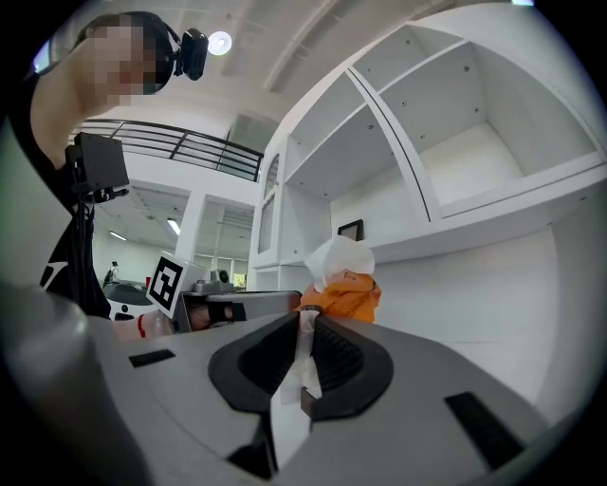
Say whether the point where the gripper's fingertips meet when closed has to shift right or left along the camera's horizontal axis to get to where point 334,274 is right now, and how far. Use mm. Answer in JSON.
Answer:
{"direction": "right", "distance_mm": 30}

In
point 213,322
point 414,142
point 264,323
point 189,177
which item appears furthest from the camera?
point 189,177

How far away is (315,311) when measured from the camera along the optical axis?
0.334ft

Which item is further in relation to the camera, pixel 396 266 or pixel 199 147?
pixel 199 147

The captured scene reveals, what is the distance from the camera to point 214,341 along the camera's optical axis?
57 mm

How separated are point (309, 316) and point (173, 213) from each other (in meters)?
3.906

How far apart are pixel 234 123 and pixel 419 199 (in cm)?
410.1

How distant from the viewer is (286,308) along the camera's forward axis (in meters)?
0.152

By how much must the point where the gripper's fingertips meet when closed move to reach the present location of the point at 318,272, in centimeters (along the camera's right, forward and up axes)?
(1.7, 0.6, 2.8)

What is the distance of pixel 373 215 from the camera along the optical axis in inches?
18.53

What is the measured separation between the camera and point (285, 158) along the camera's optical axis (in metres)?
0.573

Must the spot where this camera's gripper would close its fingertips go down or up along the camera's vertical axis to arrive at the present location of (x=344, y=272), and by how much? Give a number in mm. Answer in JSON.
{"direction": "up", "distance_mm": 28}

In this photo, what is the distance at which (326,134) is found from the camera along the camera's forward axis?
0.605 metres

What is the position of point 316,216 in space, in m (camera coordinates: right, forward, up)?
(0.046, 0.594, 0.103)

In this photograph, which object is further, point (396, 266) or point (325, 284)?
point (396, 266)

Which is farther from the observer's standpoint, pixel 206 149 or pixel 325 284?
pixel 206 149

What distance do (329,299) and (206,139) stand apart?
3.385m

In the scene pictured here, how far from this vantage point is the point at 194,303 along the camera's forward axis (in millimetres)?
126

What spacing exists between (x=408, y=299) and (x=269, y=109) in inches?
161.72

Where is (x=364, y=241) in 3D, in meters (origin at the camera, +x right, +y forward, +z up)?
(0.095, 0.219, 0.000)

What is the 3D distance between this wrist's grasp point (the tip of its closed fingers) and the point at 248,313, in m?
0.066

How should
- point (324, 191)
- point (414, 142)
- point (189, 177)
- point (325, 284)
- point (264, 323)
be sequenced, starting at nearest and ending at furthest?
point (264, 323) < point (325, 284) < point (414, 142) < point (324, 191) < point (189, 177)

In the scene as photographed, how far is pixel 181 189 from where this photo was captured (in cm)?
161.5

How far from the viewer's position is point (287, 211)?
1.706 feet

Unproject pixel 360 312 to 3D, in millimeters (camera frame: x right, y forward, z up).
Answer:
(46, 108, -60)

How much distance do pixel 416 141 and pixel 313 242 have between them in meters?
0.483

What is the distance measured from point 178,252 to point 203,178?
3.725 ft
